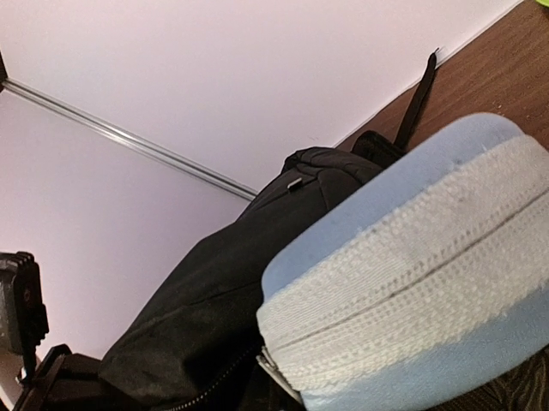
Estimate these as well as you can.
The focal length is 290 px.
the spot at pixel <457, 32> camera distance (cm) ... 31.8
greater camera distance (the spot at pixel <197, 336>, the spot at pixel <179, 187>) ... spot at pixel <179, 187>
camera range to the spot at pixel <236, 61> (cm) ... 48.1
shallower of the spot at pixel <176, 357> and the spot at pixel <27, 224> ... spot at pixel <176, 357>
Distance (the spot at pixel <309, 398>, the spot at pixel <197, 336>) (cm) ... 4.3
real distance the spot at pixel <176, 357> to the spot at pixel <457, 32> (cm) ... 48.2
spatial distance the spot at pixel <179, 187> to the spot at pixel <27, 224> (cm) ... 43.5
camera range to the spot at pixel <309, 398> (cm) ... 6.1
